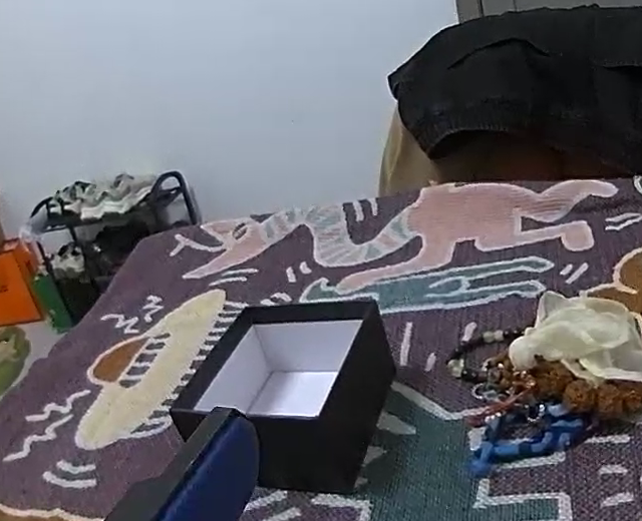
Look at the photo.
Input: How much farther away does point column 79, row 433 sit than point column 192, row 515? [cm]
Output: 36.8 centimetres.
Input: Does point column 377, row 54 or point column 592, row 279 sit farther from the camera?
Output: Point column 377, row 54.
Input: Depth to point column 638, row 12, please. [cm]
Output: 74.2 centimetres.
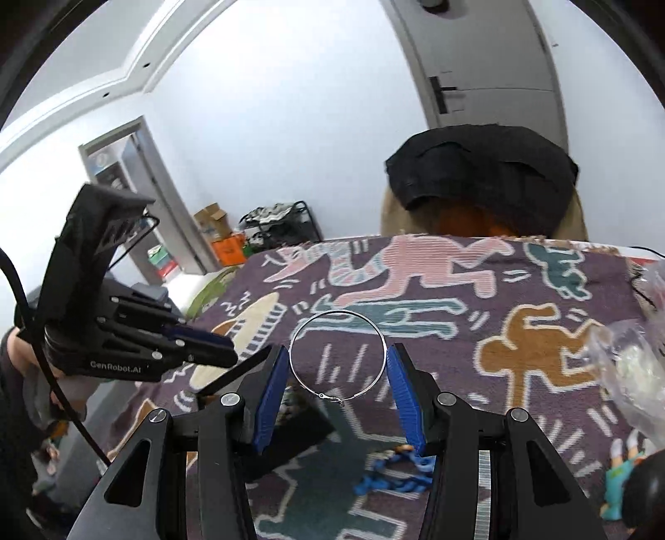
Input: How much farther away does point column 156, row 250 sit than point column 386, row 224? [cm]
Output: 243.5 centimetres.
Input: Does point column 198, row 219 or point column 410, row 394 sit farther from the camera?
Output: Point column 198, row 219.
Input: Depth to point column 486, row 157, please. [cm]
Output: 45.0 centimetres.
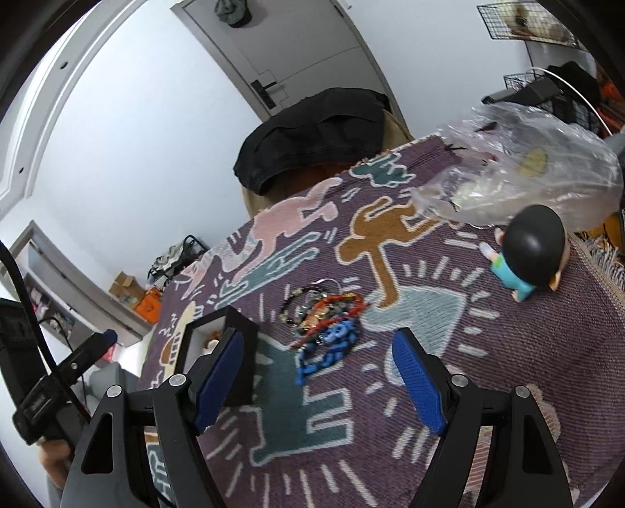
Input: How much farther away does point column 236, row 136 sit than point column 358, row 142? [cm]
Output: 85.4 centimetres.
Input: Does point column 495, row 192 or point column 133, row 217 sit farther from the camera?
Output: Point column 133, row 217.
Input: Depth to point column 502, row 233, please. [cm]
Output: 20.0 centimetres.
